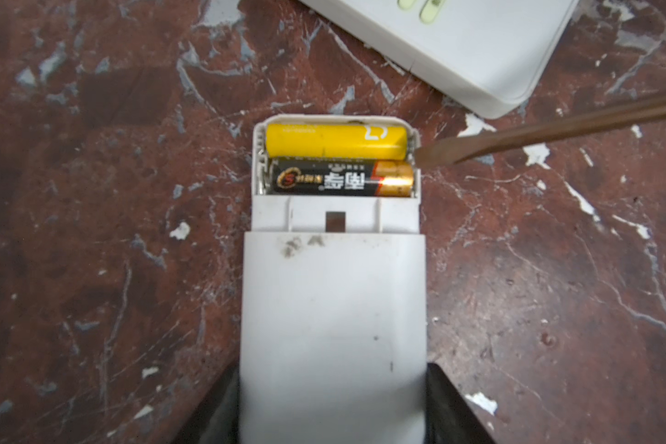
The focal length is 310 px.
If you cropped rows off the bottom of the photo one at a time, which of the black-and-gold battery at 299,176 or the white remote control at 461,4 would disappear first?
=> The black-and-gold battery
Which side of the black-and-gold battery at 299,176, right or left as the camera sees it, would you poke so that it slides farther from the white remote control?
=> Right
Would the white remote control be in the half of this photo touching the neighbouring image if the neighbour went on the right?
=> Yes
